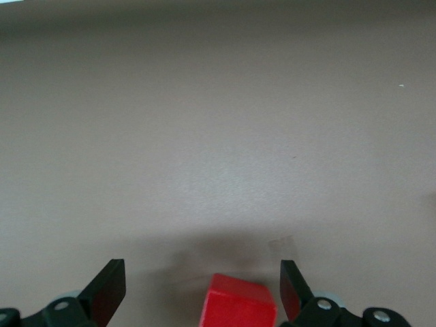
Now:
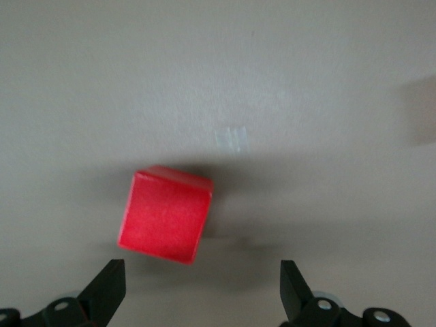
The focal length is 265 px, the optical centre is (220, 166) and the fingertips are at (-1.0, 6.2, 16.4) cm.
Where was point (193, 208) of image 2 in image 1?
[261, 322]
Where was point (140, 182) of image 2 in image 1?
[213, 299]
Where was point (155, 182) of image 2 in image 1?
[226, 299]
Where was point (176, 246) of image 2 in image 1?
out of view
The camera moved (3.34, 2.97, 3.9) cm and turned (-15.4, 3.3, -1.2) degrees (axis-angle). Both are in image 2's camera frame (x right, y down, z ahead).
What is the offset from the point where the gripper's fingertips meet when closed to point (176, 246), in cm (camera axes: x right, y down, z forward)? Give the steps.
In image 1: out of view, so can't triangulate
Estimated depth: about 16.4 cm
Right of the camera = (x - centre x) * depth / focal length = (176 - 220) * 16.4 / 265 = -2.7 cm
Down from the camera = (y - centre y) * depth / focal length = (246 - 166) * 16.4 / 265 = 5.0 cm
From the fingertips = (right, down, depth) - fingertips = (-2.7, 5.0, 16.4) - (-1.0, 6.2, 16.4) = (-1.7, -1.2, 0.0) cm
Between the fingers? maybe
